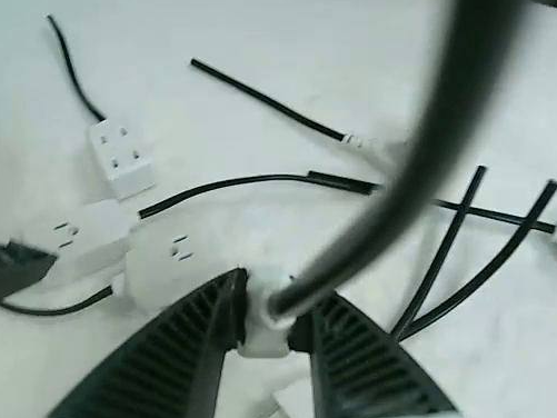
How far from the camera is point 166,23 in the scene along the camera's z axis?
0.39 meters

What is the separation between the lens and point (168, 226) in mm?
274

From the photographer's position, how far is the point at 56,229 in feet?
0.86

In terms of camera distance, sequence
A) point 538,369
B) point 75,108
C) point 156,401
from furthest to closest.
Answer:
point 75,108
point 538,369
point 156,401

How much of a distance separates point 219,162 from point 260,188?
33 millimetres

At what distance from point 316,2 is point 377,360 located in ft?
1.15

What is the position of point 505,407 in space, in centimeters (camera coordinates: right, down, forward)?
(9.6, 8.4, 21.7)

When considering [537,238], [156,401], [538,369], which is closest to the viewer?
[156,401]

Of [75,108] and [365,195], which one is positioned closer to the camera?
[365,195]

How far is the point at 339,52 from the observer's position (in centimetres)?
35.6

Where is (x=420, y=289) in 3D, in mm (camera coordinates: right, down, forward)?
(67, 38, 240)

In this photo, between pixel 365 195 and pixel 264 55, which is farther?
pixel 264 55

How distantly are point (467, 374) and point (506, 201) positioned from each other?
0.331 feet

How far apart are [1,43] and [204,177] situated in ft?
0.70

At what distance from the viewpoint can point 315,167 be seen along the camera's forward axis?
0.977ft

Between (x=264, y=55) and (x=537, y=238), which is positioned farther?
(x=264, y=55)

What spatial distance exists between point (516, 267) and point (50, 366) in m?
0.23

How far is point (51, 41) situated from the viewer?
15.04 inches

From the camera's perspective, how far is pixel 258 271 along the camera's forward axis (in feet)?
0.43

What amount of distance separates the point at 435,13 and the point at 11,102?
30.9cm

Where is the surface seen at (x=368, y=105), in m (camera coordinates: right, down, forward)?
(0.058, -0.067, 0.325)

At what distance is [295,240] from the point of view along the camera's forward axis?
271 mm

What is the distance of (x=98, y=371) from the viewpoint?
0.09m
